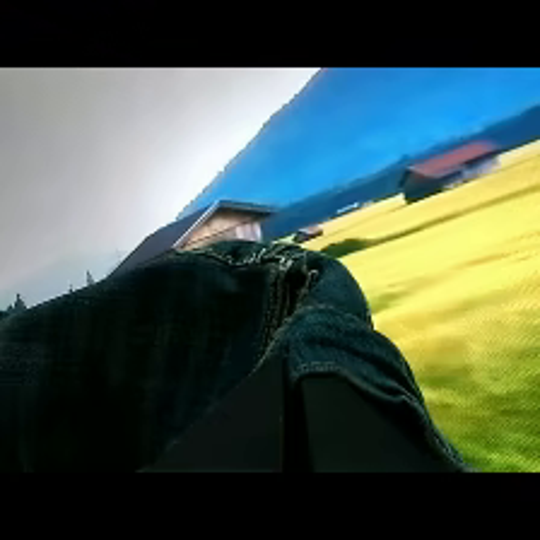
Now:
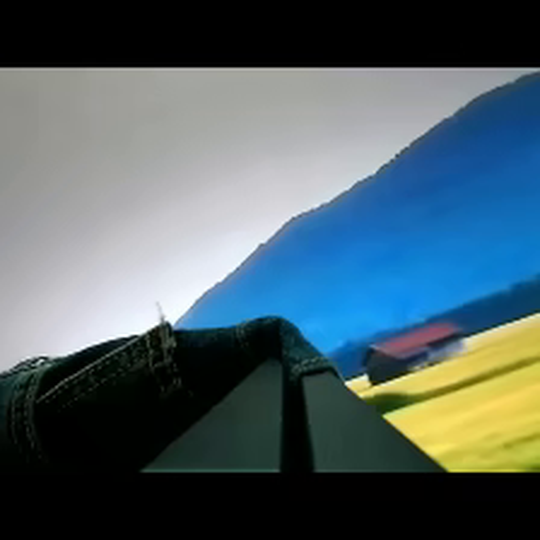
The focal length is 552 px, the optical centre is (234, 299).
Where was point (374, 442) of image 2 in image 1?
on the gripper
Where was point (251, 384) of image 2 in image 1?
on the gripper
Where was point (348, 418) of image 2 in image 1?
on the gripper
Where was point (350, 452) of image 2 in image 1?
on the gripper
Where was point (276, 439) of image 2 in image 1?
on the gripper
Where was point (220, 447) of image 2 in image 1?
on the gripper
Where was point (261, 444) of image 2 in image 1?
on the gripper
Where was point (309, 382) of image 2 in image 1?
on the gripper
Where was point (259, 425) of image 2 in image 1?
on the gripper
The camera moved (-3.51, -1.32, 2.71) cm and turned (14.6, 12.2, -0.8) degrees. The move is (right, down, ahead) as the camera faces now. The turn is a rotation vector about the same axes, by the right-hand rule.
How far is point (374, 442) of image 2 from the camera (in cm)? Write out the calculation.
Same point in image 1: it moves with the camera, so can't triangulate
Depth by eye ~ 10.4 cm
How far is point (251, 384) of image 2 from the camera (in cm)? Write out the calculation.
Same point in image 1: it moves with the camera, so can't triangulate
Depth by eye ~ 13.2 cm
